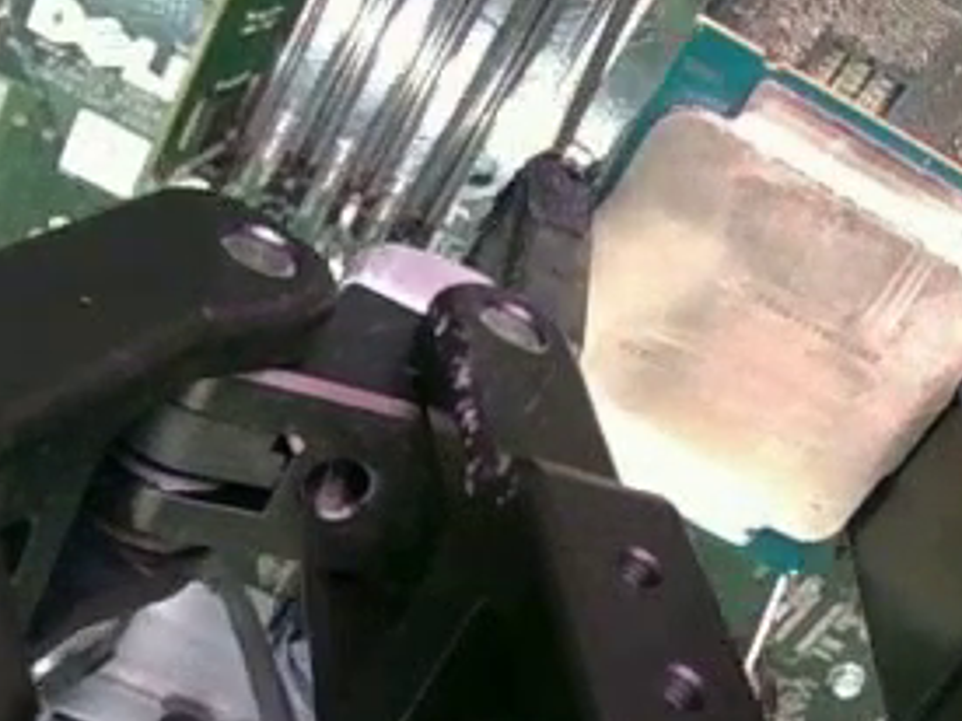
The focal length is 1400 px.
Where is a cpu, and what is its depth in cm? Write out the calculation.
Position in the image: (813, 278)
Edge pixels: (598, 197), (937, 414)
Size in pixels = √((937 - 598)² + (414 - 197)²) = 403 px
Actual size ≈ 4.3 cm
Distance from the camera = focal length · actual size / size in pixels = 1400 · 4.3 / 403 = 14.9 cm
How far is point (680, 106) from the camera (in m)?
0.134
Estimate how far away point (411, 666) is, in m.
0.096
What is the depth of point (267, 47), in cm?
20.1
